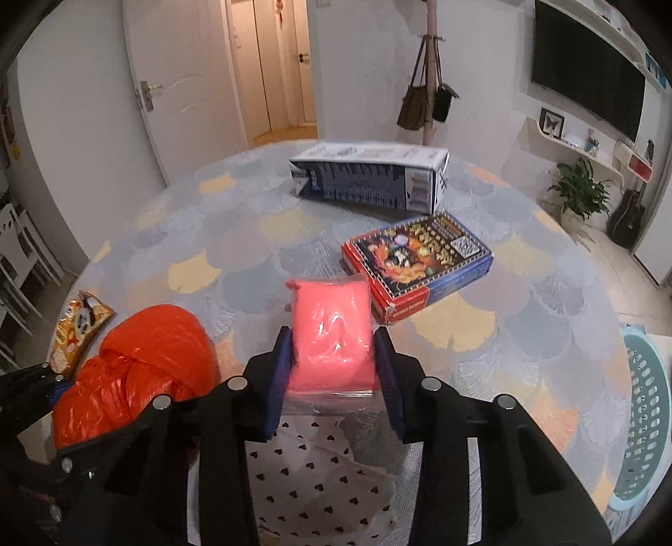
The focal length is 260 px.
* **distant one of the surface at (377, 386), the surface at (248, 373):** The surface at (377, 386)
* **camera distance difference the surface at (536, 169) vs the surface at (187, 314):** 1.131 metres
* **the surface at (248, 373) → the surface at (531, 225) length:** 0.260 metres
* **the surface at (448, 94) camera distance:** 0.972 metres
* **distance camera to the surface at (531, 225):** 0.194 metres
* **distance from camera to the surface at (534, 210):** 0.210 metres
